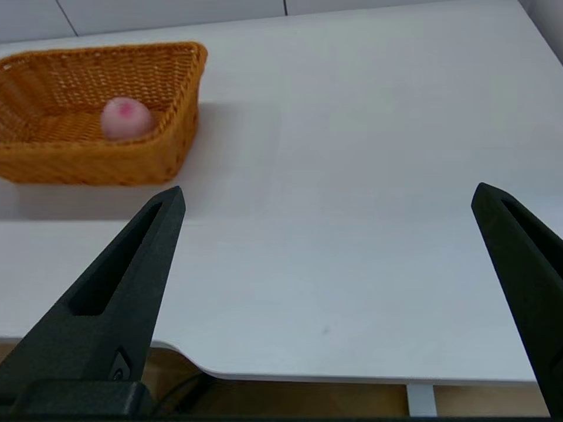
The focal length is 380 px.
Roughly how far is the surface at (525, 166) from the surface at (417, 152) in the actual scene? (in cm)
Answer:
10.0 cm
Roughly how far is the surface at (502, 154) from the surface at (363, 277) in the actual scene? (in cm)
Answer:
19.7 cm
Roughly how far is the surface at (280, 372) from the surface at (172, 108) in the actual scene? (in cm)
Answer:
26.7 cm
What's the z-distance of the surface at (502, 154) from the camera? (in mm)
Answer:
368 mm
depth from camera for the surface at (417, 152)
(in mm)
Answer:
388 mm
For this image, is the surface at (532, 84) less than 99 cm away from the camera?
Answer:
Yes
